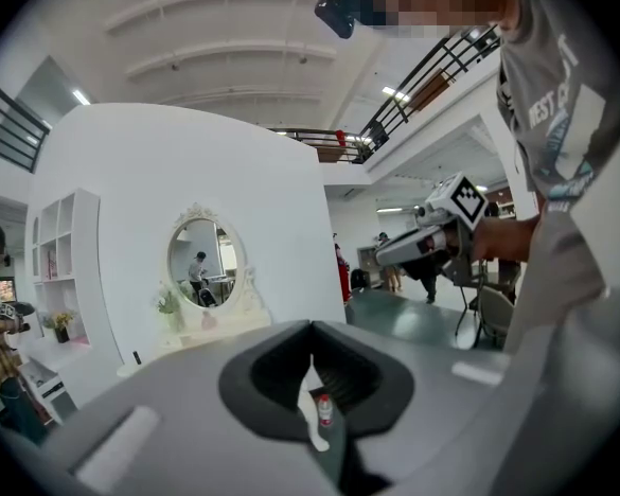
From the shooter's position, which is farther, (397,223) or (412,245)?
(397,223)

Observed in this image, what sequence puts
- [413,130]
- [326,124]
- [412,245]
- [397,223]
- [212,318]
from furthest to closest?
[397,223] → [326,124] → [413,130] → [212,318] → [412,245]

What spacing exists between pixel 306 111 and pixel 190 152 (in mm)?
4280

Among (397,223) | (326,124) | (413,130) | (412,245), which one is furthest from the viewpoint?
(397,223)

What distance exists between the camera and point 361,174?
10.023 ft

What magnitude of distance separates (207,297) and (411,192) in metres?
4.859

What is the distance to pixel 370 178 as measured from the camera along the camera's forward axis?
3121mm

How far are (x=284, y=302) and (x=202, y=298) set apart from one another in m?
0.551

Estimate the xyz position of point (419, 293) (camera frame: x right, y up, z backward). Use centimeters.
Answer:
(219.2, -91.9, -281.4)

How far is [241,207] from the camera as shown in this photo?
984 mm

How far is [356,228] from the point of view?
4.124 metres

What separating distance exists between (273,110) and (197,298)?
491.5 cm

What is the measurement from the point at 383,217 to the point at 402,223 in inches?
32.70

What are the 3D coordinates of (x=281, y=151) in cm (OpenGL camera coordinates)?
(-22.0, 75.3, -110.6)

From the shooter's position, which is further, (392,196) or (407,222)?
(407,222)

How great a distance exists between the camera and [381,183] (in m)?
3.169

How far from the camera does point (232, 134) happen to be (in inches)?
39.25

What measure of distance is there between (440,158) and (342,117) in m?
2.952

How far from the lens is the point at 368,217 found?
4.266 meters

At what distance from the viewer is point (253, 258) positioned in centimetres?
99.3

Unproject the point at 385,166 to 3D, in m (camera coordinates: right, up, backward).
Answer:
(1.458, 1.556, -2.710)

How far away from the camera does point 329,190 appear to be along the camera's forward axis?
10.499ft

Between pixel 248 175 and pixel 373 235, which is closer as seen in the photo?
pixel 248 175
